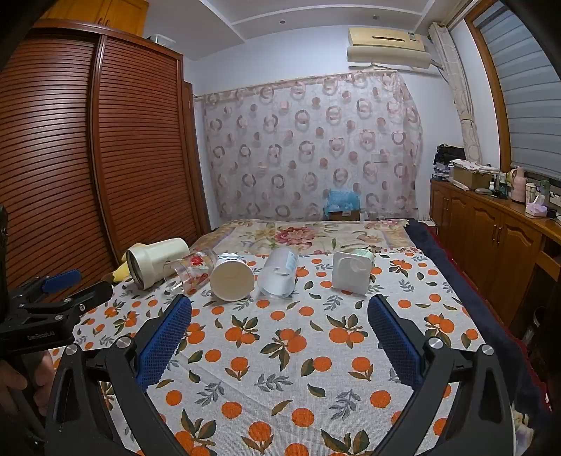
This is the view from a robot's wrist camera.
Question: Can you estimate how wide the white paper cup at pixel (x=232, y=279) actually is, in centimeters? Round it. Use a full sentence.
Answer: For the white paper cup at pixel (x=232, y=279), the width is 7 centimeters.

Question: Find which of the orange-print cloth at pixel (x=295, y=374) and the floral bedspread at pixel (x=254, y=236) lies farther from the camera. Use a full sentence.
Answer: As for the orange-print cloth at pixel (x=295, y=374) and the floral bedspread at pixel (x=254, y=236), the farther away is the floral bedspread.

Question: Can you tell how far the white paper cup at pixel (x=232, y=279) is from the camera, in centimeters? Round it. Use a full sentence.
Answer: The white paper cup at pixel (x=232, y=279) appears at a camera distance of 33 centimeters.

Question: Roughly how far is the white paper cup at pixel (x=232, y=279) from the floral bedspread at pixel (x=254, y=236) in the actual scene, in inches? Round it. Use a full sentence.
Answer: The distance from the white paper cup at pixel (x=232, y=279) to the floral bedspread at pixel (x=254, y=236) is 42 inches.

